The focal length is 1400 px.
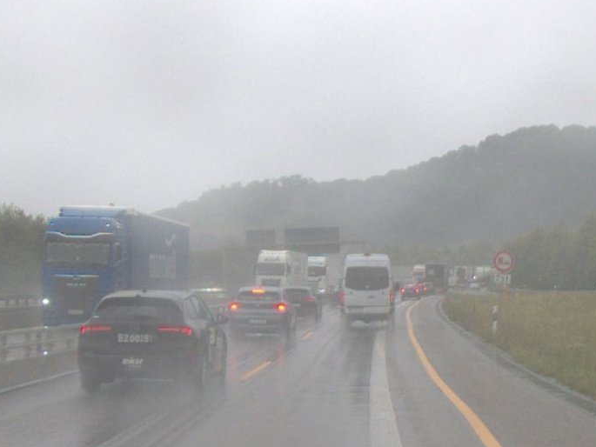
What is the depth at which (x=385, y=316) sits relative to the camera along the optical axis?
164 feet

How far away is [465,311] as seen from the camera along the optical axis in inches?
1884

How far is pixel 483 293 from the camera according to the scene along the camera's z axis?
157 feet

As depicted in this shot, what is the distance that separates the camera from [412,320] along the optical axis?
158ft

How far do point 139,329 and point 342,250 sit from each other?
1164 inches

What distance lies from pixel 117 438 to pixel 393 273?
29.8m

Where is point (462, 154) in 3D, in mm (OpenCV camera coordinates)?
(5550, -2232, 47278)

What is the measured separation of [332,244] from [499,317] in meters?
6.82

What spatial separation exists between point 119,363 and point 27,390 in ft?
12.7

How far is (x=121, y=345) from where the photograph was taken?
1897cm

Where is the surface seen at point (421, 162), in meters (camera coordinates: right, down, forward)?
(4.24, -1.99, 48.15)

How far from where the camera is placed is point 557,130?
155 ft

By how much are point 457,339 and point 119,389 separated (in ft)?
98.6

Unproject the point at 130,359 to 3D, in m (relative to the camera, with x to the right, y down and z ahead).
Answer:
(-2.22, 1.74, 18.85)

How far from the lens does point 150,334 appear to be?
62.1ft

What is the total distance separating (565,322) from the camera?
47.2 m

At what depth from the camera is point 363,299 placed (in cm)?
5012
